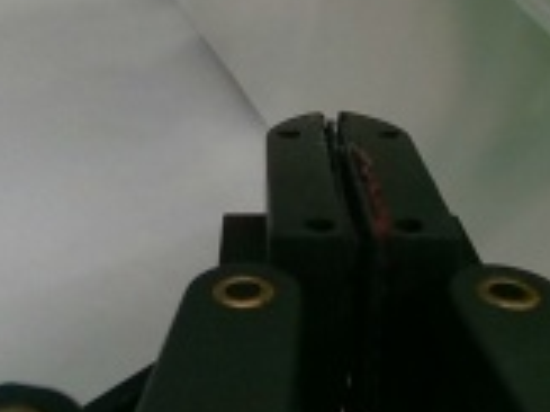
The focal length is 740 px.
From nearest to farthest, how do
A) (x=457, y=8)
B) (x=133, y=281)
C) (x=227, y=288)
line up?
1. (x=227, y=288)
2. (x=457, y=8)
3. (x=133, y=281)

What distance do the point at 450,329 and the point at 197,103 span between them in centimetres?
13.1

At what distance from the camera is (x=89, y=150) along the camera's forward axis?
0.180 m

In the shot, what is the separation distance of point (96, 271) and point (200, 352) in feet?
0.341

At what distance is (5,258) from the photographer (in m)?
0.162

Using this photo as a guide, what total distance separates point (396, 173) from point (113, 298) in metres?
0.089

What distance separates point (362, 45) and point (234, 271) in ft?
0.194

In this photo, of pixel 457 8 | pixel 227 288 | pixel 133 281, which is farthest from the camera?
pixel 133 281

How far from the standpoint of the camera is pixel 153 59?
19.8 cm

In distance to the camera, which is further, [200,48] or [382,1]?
[200,48]

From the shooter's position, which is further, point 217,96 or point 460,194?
point 217,96

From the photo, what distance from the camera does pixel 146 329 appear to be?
0.159 meters

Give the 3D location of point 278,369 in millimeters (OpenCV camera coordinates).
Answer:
(0, 14, 63)

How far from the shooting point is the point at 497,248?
0.364 ft

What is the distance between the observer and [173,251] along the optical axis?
0.169 meters

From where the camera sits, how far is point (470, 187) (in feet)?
0.353

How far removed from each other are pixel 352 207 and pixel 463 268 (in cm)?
1.6

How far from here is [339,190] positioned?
91 mm

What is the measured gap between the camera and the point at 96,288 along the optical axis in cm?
16.2

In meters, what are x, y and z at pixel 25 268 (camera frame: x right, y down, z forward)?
(-0.055, 0.014, 0.161)

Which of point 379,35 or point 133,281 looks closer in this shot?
point 379,35

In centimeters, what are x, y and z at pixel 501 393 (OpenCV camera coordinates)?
(1.8, 1.5, 6.2)

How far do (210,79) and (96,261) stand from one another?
0.200 ft
